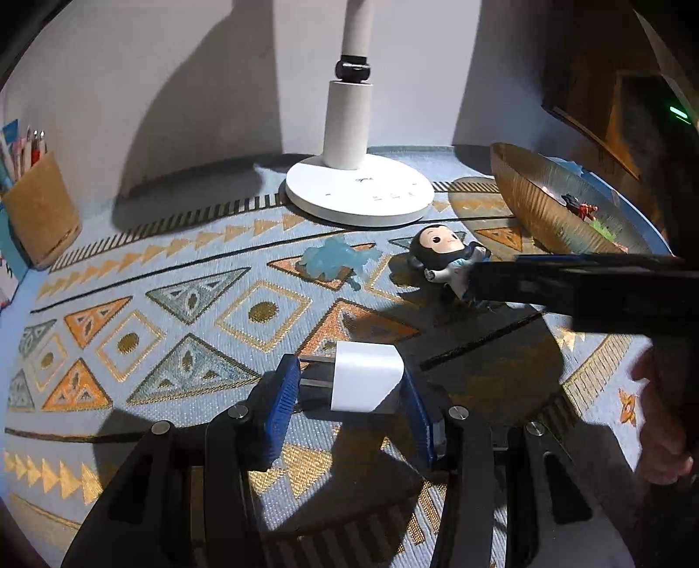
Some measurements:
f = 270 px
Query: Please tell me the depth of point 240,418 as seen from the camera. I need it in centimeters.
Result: Roughly 7.3 centimeters.
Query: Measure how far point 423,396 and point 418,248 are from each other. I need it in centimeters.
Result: Roughly 11.1 centimeters.
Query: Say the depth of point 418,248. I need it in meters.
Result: Roughly 0.173 meters.
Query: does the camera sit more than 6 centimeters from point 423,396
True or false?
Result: True.
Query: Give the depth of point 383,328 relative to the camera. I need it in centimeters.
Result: Roughly 16.0 centimeters.
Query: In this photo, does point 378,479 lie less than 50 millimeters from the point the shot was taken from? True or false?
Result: False.
